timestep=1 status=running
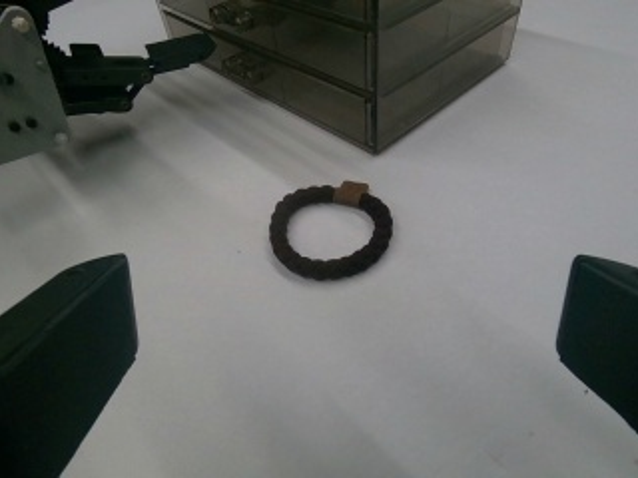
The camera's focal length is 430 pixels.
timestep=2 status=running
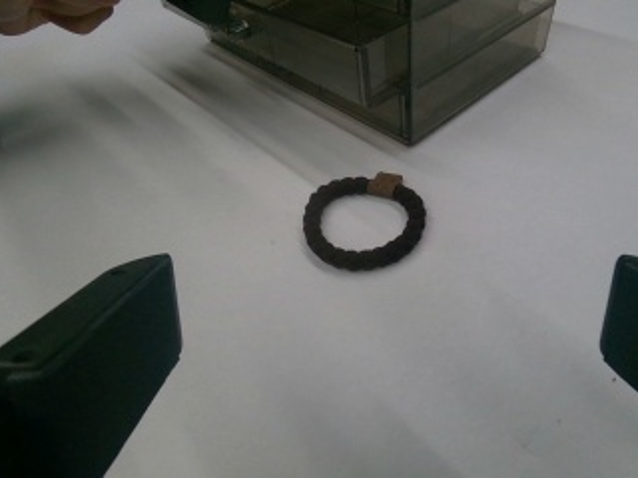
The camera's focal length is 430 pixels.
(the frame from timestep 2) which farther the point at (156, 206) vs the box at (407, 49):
The point at (156, 206).
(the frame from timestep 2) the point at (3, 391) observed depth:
5.6 cm.
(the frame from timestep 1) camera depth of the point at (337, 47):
21.8 cm.
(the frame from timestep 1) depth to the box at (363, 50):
20.6 cm.
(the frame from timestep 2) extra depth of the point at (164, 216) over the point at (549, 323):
7.7 cm.
